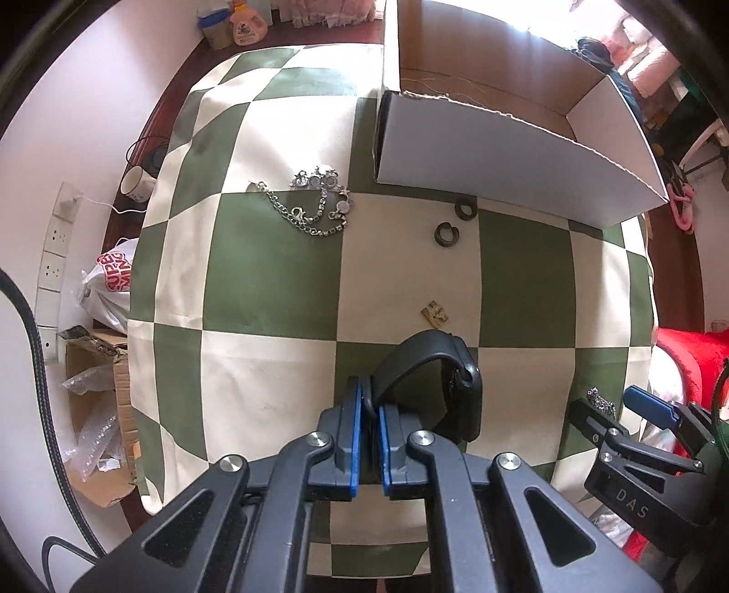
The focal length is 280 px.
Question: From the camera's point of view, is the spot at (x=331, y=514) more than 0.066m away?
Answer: yes

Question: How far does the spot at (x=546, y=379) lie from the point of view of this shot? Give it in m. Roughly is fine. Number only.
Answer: 0.14

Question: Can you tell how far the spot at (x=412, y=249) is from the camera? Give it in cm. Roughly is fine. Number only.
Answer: 14

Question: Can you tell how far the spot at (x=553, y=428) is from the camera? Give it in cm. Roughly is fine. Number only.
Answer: 14

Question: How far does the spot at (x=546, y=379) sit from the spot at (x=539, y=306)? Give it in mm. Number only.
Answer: 45

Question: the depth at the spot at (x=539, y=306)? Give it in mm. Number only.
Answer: 144

